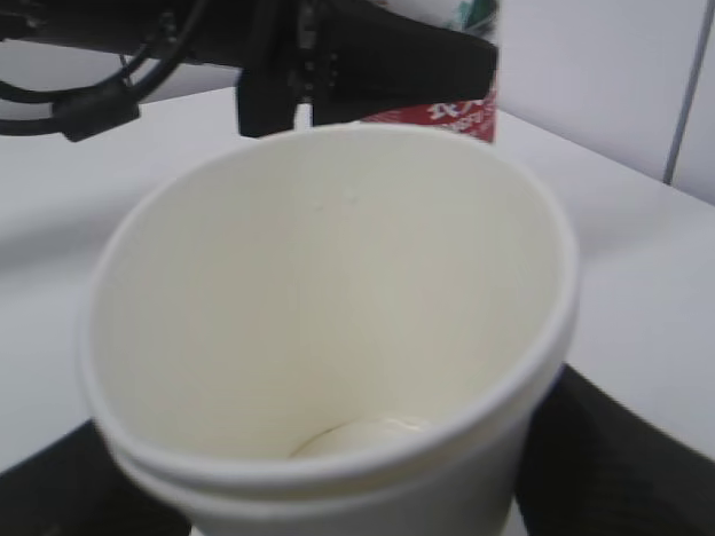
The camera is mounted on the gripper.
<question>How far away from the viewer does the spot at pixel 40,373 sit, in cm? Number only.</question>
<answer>30.4</answer>
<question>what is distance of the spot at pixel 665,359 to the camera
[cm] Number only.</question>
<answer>27.2</answer>
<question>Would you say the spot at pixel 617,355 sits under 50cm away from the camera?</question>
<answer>yes</answer>
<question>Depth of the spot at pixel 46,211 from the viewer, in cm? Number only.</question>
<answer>47.1</answer>
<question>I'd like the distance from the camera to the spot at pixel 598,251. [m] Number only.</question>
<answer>0.350</answer>
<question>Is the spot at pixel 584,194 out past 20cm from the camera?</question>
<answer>yes</answer>
